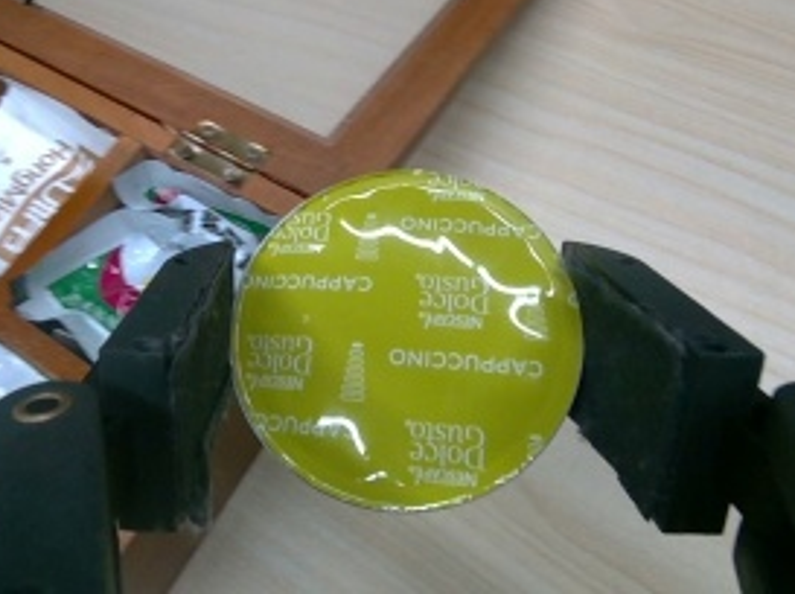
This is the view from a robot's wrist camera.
Prompt: If pixel size alone were used to judge real size, would that method underestimate or overestimate the brass hinge at (219, 149) relative to the lid at (406, 324)?
Response: underestimate

Prompt: Is the horizontal gap from the brass hinge at (219, 149) to the right edge bigger than half the image width?
Response: yes

Prompt: A mislabeled point sits on the brass hinge at (219, 149) although it was supposed to mark the lid at (406, 324). Is the mistake an offset to the left or right?
Response: left

Prompt: If the photo were flipped upside down, which of the lid at (406, 324) or the brass hinge at (219, 149) would end up nearer the top edge?
Response: the lid

Prompt: Comparing closeness to the camera, which of these claims is a mistake: the lid at (406, 324) is nearer or the brass hinge at (219, 149) is nearer?
Response: the brass hinge is nearer

Prompt: If a level laser beam moves downward across the image from its top, which of the brass hinge at (219, 149) or the lid at (406, 324) does it cross first?
Response: the brass hinge

